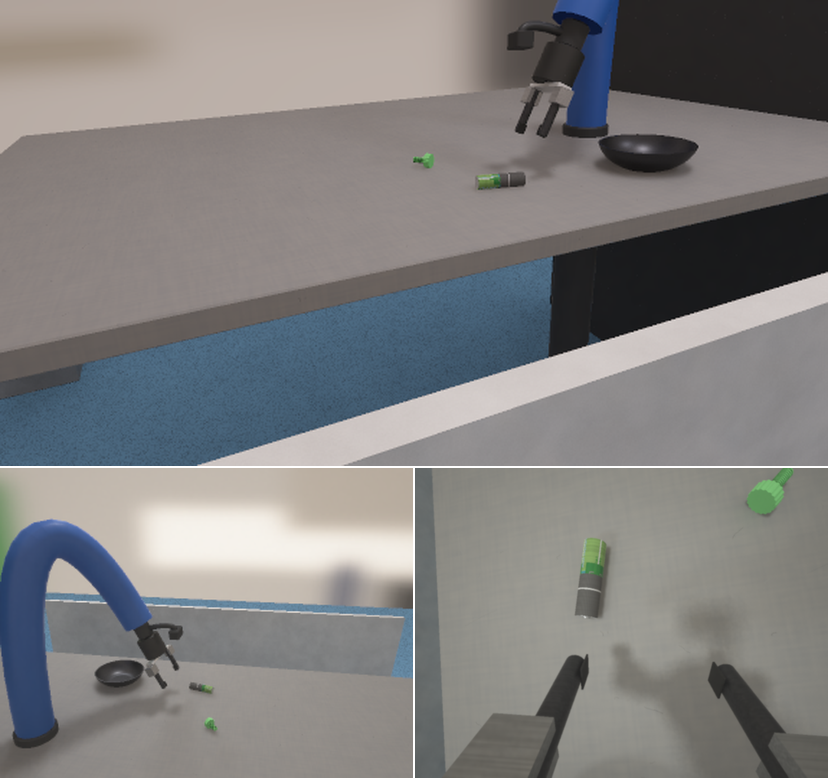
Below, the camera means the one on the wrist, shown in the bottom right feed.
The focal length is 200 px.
- what depth is the bolt at
Measure in millimeters. Use a full sentence.
- The bolt appears at a camera distance of 152 millimetres.
- what depth is the battery at
Measure in millimeters. Use a full sentence.
- The battery appears at a camera distance of 173 millimetres.
- Looking at the image, how far left or right of the fingertips is the bolt (millimeters)? Use a full sentence.
- I need to move sideways to line up with the bolt, and the move is 93 millimetres to the right.
- Estimate how far the battery sits to the left or right of the gripper tips. Measure in millimeters. Use a full sentence.
- Measured left/right from the fingertips, the battery sits 47 millimetres to the left.
